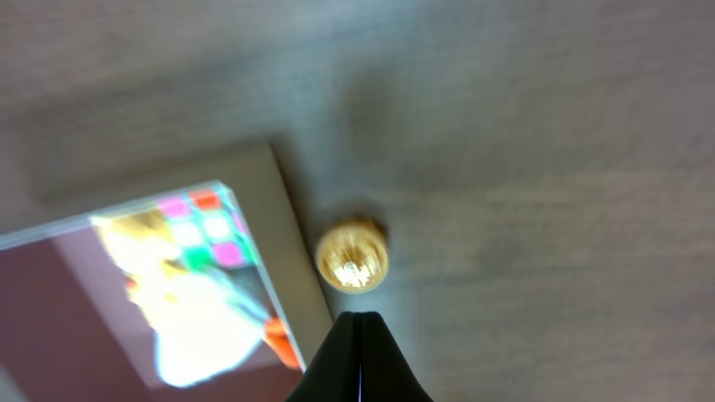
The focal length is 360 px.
> distance from camera to the point at (333, 160)?
25.4 centimetres
> Tell me the distance from the viewpoint to the point at (690, 313).
29.9 centimetres
> I want to know how far the point at (93, 169) is from the camera.
25.8 centimetres
